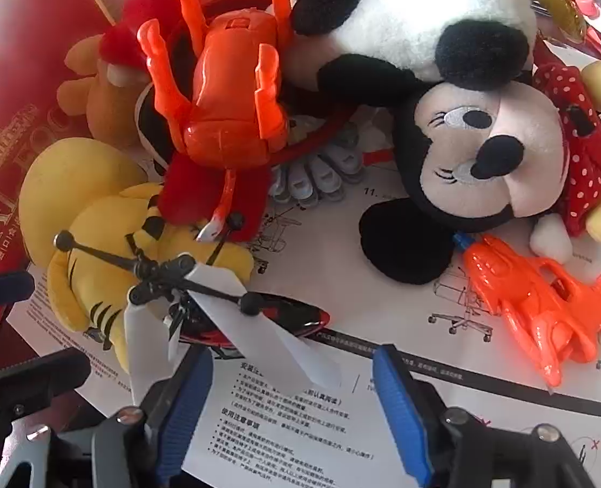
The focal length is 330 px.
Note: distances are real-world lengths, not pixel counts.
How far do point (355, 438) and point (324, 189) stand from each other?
5.86 inches

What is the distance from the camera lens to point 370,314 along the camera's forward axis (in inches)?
7.30

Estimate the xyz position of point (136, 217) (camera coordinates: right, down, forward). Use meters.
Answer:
(-0.092, -0.016, 0.172)

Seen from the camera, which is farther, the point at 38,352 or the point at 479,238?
the point at 38,352

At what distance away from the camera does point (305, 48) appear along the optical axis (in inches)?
6.22

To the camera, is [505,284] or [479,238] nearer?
[505,284]

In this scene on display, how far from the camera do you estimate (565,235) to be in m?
0.16

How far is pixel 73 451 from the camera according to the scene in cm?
5.6

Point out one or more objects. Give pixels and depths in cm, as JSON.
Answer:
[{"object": "toy helicopter", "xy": [240, 313], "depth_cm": 12.0}]

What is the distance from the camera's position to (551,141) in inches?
4.95

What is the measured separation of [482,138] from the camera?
0.14 metres

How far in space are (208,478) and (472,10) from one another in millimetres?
275

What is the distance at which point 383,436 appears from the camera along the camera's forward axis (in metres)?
0.15

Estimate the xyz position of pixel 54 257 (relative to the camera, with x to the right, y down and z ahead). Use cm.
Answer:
(-15.8, 0.6, 17.0)

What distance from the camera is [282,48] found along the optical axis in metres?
0.16

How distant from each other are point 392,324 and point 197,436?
0.13 meters

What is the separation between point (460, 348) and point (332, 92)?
160mm

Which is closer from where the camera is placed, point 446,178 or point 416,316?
point 446,178
